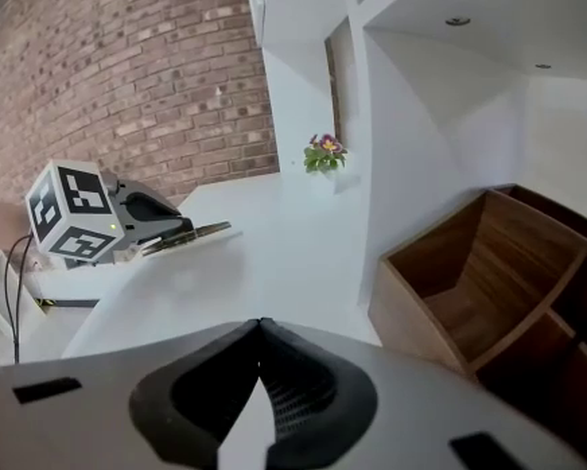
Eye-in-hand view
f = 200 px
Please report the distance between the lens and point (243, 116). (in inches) Approximately 30.7 in.
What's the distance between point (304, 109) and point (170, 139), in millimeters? Approximately 609 mm.
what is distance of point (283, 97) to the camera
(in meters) Approximately 0.657 m.
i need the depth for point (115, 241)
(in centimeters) Approximately 15.9 cm.
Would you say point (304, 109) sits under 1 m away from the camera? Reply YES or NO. YES.
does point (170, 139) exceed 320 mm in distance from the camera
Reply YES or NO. YES.
